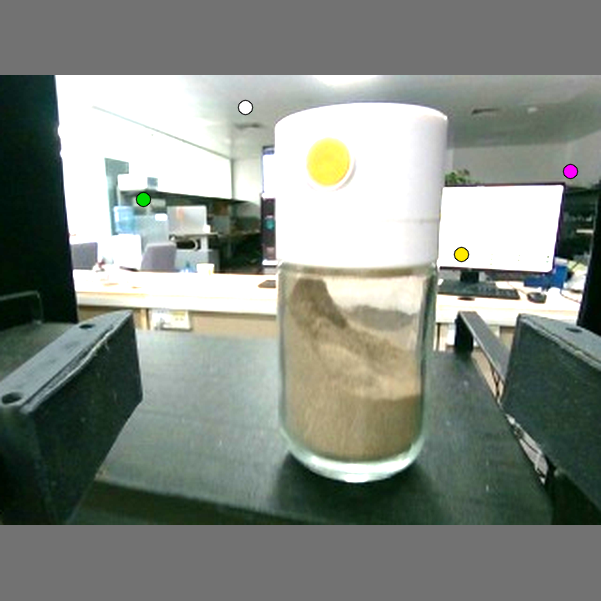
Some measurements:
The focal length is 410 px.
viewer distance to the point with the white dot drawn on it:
476 cm
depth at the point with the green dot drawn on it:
528 cm
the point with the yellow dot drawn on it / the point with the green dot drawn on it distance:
466 cm
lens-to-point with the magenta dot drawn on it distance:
557 cm
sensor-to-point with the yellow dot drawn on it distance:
166 cm
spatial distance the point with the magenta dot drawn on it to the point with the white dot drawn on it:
434 cm
